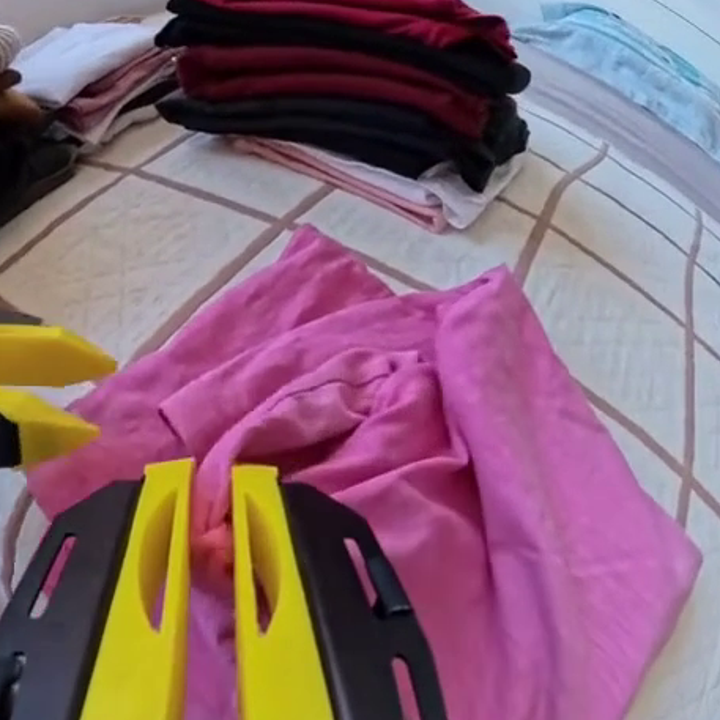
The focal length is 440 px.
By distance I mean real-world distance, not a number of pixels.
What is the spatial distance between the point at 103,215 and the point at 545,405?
1.256ft

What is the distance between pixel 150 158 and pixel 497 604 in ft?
1.650

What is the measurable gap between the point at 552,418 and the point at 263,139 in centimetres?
37.0

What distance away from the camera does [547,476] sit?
0.234 metres

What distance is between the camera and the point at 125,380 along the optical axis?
9.17 inches

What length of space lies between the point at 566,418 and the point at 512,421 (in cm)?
5.0

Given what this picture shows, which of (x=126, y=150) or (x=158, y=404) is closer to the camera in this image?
(x=158, y=404)

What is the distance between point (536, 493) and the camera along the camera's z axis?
0.697 feet

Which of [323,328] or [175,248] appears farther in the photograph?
[175,248]

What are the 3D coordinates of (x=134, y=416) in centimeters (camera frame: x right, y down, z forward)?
(-12.3, 2.6, 22.2)

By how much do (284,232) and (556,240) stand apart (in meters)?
0.275

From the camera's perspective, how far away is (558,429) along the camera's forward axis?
25.4 centimetres

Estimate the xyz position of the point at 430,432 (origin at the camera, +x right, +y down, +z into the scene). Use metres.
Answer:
(0.036, 0.034, 0.225)

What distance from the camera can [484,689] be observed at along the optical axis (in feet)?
0.574

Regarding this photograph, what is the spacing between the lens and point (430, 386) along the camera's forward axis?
0.778 feet

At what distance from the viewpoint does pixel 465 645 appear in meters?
0.182

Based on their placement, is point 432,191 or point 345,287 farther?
point 432,191

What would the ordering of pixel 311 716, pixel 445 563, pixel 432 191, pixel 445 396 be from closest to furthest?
pixel 311 716, pixel 445 563, pixel 445 396, pixel 432 191

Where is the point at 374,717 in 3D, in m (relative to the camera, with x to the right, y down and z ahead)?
(0.006, 0.053, 0.054)

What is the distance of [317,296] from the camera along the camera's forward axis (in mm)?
287

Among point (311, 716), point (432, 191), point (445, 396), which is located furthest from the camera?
point (432, 191)

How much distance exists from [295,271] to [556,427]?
0.182 meters

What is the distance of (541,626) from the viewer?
7.26 inches
